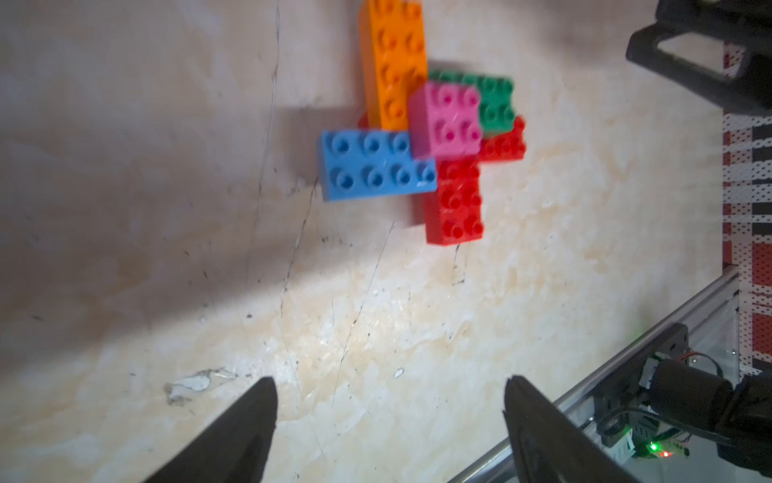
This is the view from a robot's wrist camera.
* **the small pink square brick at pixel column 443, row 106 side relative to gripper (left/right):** right
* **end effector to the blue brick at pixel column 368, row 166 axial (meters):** 0.078
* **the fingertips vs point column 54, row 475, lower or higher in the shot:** higher
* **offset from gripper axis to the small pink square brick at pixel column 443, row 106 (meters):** right: 0.027; up: 0.082
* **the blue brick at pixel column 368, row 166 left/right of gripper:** left
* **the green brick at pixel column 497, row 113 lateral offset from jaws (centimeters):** right: 6.7
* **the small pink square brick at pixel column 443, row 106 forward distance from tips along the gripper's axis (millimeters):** 84
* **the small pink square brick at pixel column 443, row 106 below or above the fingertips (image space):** above
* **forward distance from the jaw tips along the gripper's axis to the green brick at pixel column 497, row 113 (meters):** 0.121
